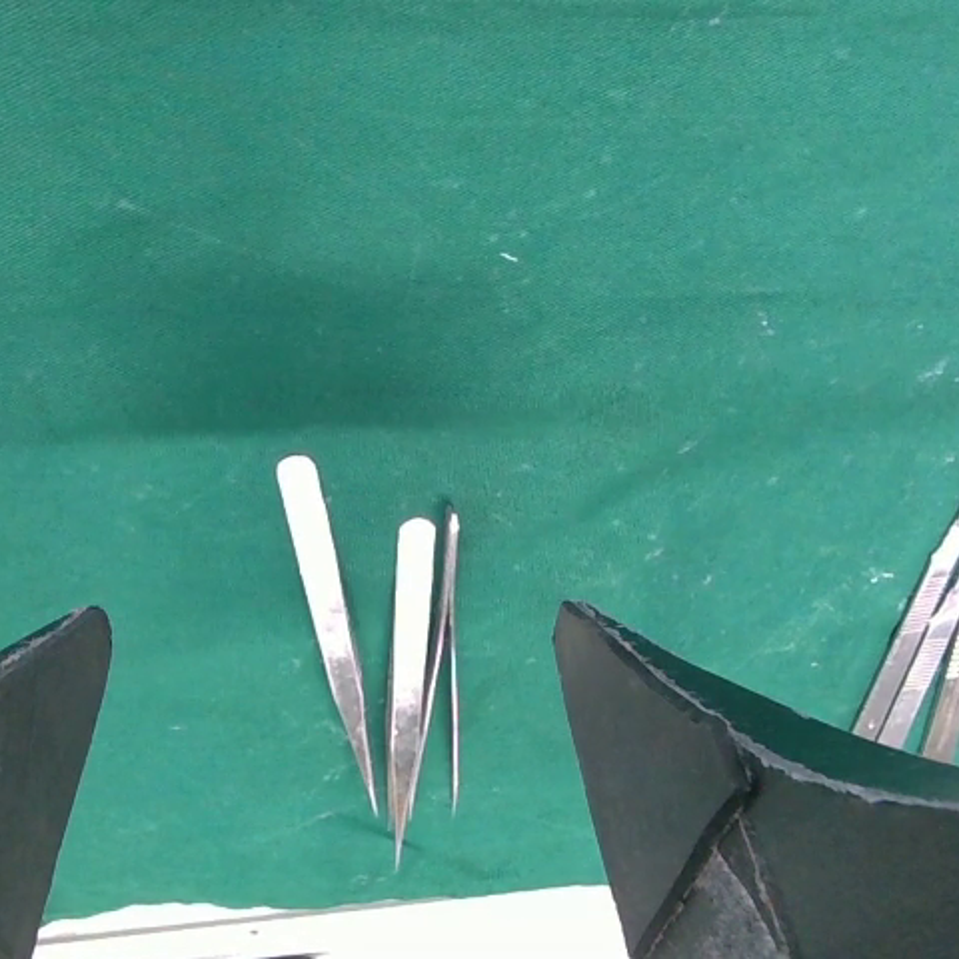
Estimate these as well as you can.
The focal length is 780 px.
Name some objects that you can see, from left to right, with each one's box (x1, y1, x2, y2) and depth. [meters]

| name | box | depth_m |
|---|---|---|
| silver metal tweezers | [278, 456, 378, 815] | 0.206 |
| silver metal tweezers | [388, 517, 436, 869] | 0.217 |
| silver metal tweezers | [408, 503, 460, 813] | 0.230 |

